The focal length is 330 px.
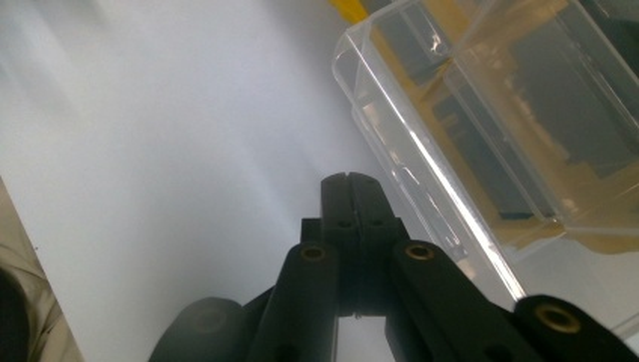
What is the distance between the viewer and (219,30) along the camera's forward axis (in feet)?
1.029

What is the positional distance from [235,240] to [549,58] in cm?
25.7

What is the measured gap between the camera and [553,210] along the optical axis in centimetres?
18.3

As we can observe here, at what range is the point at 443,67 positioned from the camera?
0.216 metres

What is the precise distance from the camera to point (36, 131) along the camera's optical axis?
29.9 cm

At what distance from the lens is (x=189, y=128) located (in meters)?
0.300

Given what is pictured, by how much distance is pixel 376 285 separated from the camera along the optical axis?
8.4 cm

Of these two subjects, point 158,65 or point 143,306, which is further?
point 158,65

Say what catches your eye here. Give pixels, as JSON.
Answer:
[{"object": "clear drawer", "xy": [467, 134]}]

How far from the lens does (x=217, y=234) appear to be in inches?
11.33

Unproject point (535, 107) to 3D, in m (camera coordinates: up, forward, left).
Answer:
(0.039, 0.176, -0.117)

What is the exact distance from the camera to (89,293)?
281mm

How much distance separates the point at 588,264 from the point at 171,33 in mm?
435

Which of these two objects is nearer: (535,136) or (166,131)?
(535,136)

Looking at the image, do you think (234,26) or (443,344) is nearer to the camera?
(443,344)

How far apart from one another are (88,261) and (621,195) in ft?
1.250

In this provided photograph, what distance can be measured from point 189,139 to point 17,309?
0.283m

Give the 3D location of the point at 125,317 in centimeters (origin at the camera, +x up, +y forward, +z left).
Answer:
(-11.7, 27.8, 16.5)
